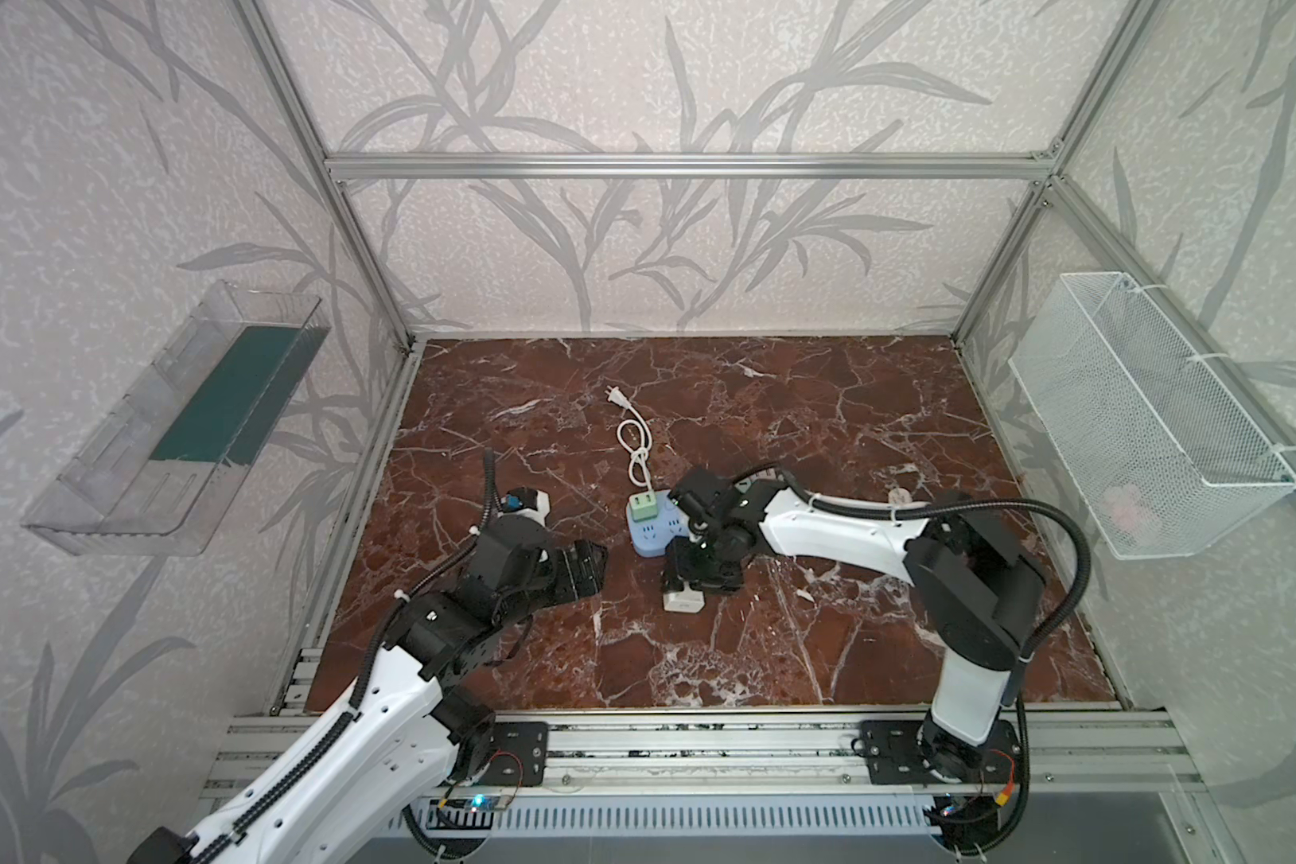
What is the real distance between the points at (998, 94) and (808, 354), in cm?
54.1
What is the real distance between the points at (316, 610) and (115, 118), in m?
0.699
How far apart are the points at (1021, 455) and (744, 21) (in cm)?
89.8
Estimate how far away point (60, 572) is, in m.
0.563
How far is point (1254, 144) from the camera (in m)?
0.674
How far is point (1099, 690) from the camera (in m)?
0.811
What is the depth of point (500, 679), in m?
0.814
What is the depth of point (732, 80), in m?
0.890
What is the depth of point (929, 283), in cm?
120.0
